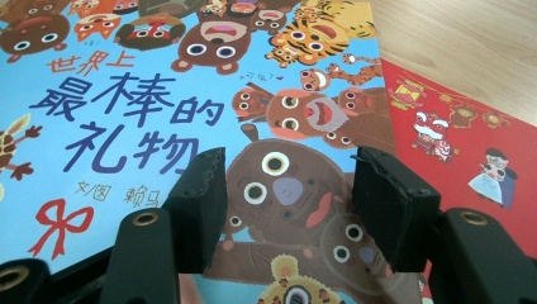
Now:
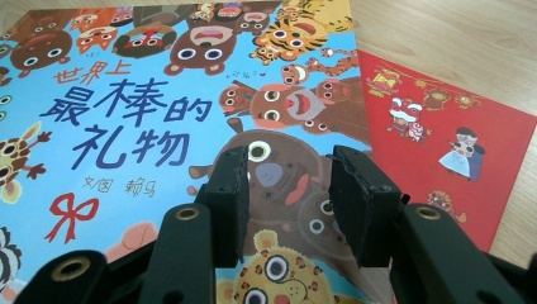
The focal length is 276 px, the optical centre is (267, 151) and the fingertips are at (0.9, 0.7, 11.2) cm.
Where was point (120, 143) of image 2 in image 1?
[120, 145]
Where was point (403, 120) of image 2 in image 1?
[428, 137]
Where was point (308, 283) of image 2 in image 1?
out of view
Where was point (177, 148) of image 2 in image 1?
[185, 155]
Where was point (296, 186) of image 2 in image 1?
[319, 206]
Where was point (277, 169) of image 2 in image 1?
[297, 185]
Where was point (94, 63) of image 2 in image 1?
[93, 53]
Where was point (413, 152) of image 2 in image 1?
[440, 172]
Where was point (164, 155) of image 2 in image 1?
[169, 161]
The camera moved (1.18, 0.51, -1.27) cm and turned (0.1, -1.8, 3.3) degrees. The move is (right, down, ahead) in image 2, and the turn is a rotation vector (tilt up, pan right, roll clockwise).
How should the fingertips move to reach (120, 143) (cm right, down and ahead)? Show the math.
Match in image 1: (120, 145)
Lens distortion: small, but the shift is too small to rely on once the turn is undone
Depth ≈ 14.1 cm
Right of the camera = (x - centre x) × depth / focal length = (120 - 267) × 14.1 / 276 = -7.5 cm
Down from the camera = (y - centre y) × depth / focal length = (143 - 151) × 14.1 / 276 = -0.4 cm
From the fingertips = (right, down, depth) - fingertips = (-7.5, -0.4, 14.1) - (0.9, 0.7, 11.2) = (-8.4, -1.1, 2.9) cm
Between the fingers? no
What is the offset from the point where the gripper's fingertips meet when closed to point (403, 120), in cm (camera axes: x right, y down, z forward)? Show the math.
Match in image 1: (428, 137)
Lens distortion: small
Corrected for the turn = (428, 137) rotated by (-0.1, 1.8, -3.3) degrees = (439, 128)
Disparity in x = 439 - 403 = 36 px
Pixels from centre = 439 - 267 = 172 px
Depth = (focal length × move right - pixels from centre × move ahead) / disparity = (276 × 1.18 - 172 × (-1.27)) / 36 = (325.68 - (-218.44)) / 36 = 544.12 / 36 = 15.1 cm
Right of the camera = (x - centre x) × depth / focal length = (403 - 267) × 15.1 / 276 = 7.4 cm
Down from the camera = (y - centre y) × depth / focal length = (120 - 151) × 15.1 / 276 = -1.7 cm
From the fingertips = (right, down, depth) - fingertips = (7.4, -1.7, 15.1) - (0.9, 0.7, 11.2) = (6.5, -2.4, 3.9) cm
Between the fingers? no
